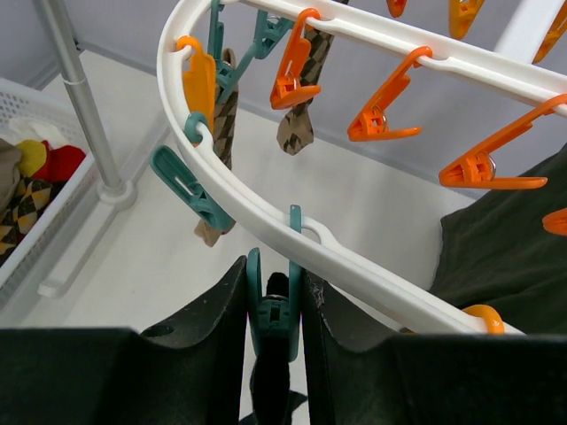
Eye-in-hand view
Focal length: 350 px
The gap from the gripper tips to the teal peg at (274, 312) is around 3 cm.
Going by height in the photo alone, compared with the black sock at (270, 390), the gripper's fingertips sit higher.
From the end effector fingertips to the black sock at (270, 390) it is 5 cm.
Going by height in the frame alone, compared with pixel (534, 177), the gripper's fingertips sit lower.
